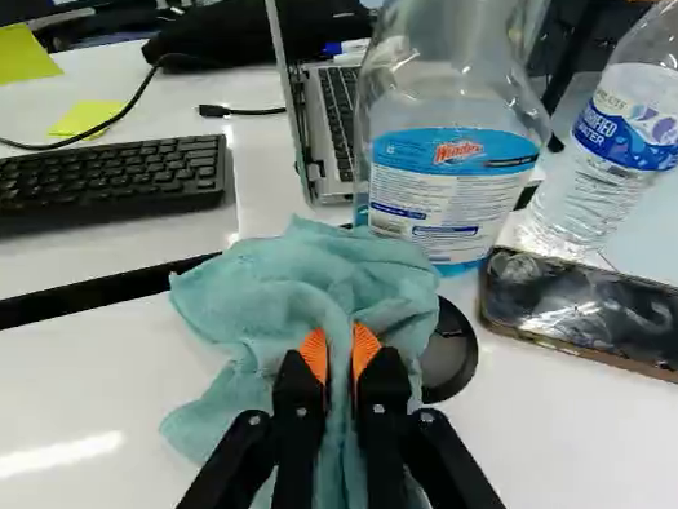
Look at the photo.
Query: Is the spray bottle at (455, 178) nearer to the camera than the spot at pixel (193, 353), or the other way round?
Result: The spray bottle at (455, 178)
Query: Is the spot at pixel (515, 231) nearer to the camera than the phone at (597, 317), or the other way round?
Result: The phone at (597, 317)
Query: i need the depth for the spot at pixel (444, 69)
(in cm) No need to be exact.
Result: 16 cm
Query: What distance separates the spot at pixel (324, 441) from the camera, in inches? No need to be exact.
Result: 4 in
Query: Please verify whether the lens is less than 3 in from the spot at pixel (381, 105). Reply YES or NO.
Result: NO
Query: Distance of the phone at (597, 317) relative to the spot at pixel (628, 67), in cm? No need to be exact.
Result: 16 cm
